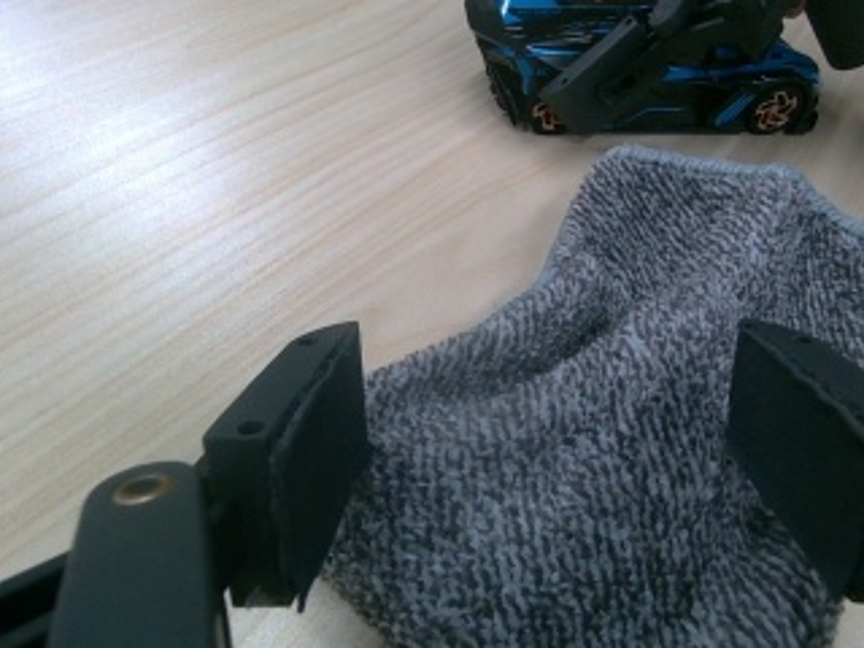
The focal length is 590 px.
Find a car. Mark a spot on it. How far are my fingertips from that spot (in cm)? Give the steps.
Where the fingertips would meet: pixel (541, 363), depth ≈ 11.4 cm
Car: pixel (600, 66), depth ≈ 20.6 cm
Ahead = object depth - fingertip depth = 20.6 - 11.4 = 9.2 cm
Right of the fingertips ≈ 2.9 cm
Down from the fingertips ≈ -9.9 cm
Straight-line distance = √(ahead² + right² + down²) = √(9.2² + 2.9² + (-9.9)²) = 13.8 cm
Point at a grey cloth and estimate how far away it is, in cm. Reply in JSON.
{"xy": [560, 522], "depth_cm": 9.8}
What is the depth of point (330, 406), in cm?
8.2
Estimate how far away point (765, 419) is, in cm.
8.5
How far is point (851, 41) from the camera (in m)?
0.241
